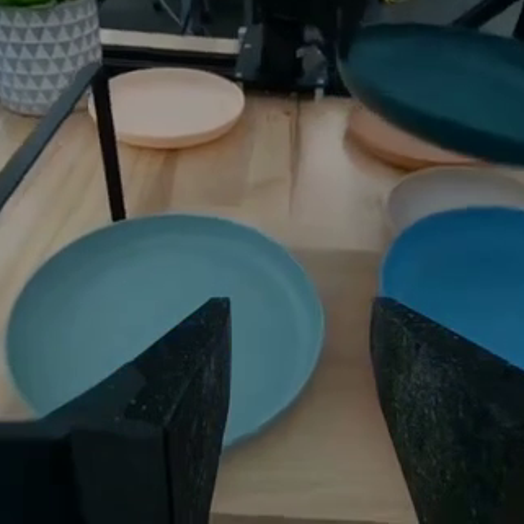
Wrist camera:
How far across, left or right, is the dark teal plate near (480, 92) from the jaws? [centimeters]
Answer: right: 13.3
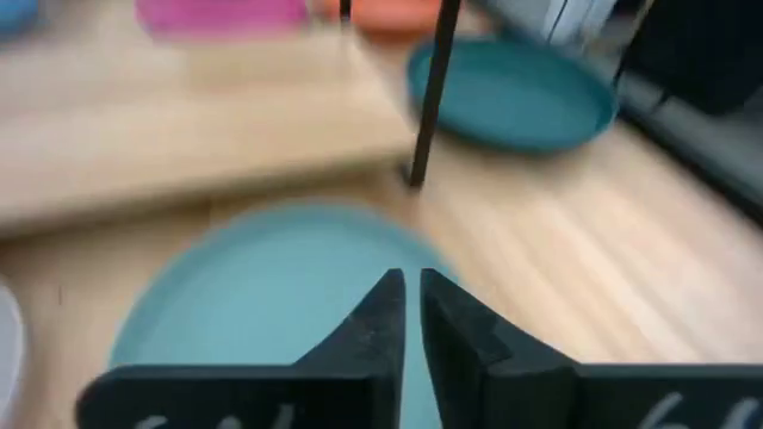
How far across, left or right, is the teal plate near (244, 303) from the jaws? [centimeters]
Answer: left: 8.6
